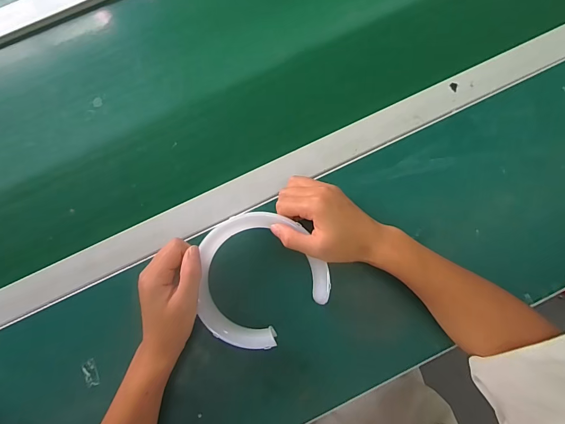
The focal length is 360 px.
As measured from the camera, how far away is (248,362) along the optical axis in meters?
0.43

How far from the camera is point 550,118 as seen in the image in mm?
447

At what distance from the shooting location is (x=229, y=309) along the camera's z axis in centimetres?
42.3

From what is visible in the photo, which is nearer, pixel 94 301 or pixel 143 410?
pixel 143 410

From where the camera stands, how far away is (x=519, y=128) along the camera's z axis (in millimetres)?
445

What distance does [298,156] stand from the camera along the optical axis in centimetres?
44.1

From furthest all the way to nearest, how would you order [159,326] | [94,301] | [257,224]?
[94,301]
[257,224]
[159,326]

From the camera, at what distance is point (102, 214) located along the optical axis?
452 mm

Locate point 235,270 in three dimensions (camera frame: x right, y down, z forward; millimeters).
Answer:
(-56, 70, 427)

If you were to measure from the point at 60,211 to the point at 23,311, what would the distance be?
0.409ft

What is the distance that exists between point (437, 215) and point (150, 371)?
0.37 meters

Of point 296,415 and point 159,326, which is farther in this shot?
point 296,415

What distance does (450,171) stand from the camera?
17.49 inches

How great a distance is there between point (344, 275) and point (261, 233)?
11.3cm

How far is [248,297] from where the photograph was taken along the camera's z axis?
42.9cm

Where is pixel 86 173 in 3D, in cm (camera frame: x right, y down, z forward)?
(-24.6, -4.8, 45.0)

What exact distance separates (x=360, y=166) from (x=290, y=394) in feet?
0.93

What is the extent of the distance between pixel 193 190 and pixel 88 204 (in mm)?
131

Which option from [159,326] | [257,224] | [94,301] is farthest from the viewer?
[94,301]

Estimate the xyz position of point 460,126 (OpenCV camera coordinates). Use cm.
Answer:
(22.3, -10.7, 44.9)

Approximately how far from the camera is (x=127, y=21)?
1.564 ft

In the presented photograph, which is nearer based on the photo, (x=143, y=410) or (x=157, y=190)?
(x=143, y=410)

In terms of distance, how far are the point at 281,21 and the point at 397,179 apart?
0.880 ft
